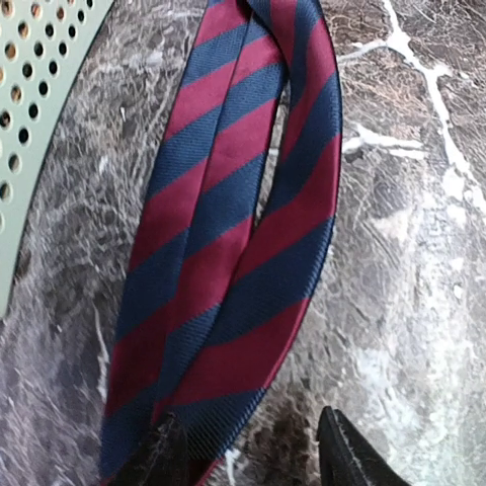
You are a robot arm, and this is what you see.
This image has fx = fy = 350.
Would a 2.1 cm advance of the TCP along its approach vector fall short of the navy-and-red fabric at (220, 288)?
Yes.
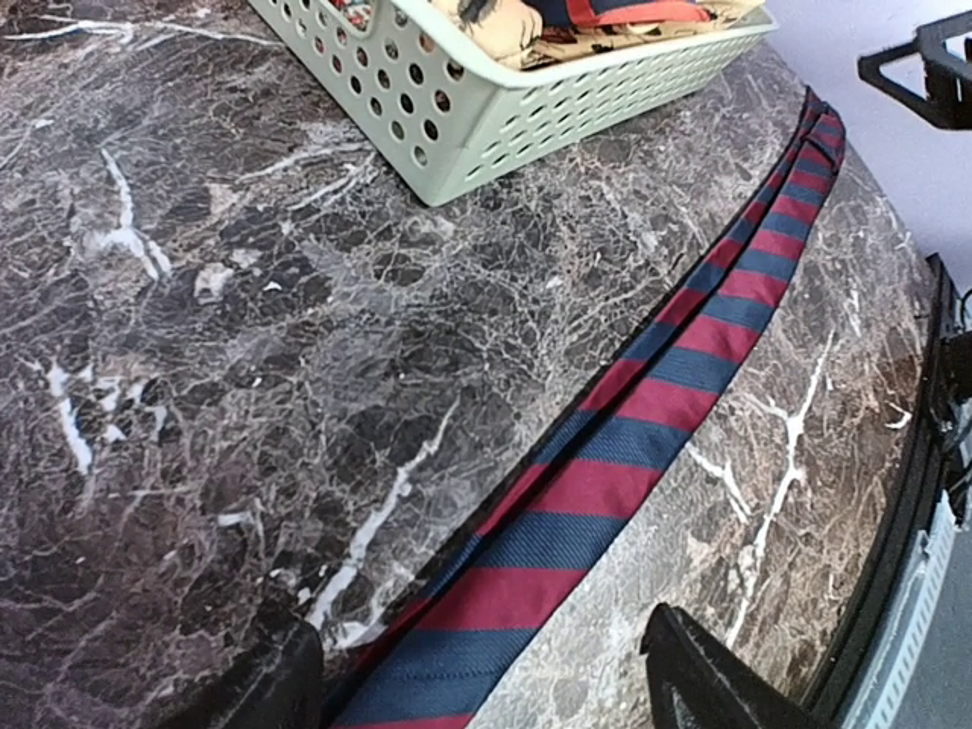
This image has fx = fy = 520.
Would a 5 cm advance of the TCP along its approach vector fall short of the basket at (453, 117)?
Yes.
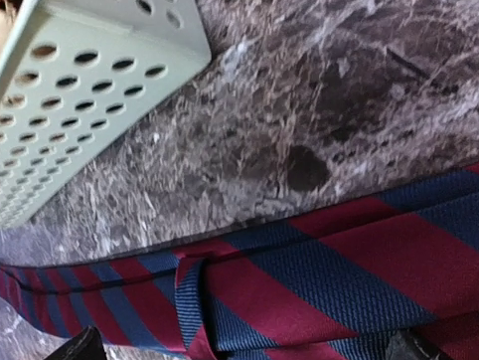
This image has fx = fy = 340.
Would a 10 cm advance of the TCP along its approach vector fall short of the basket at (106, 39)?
No.
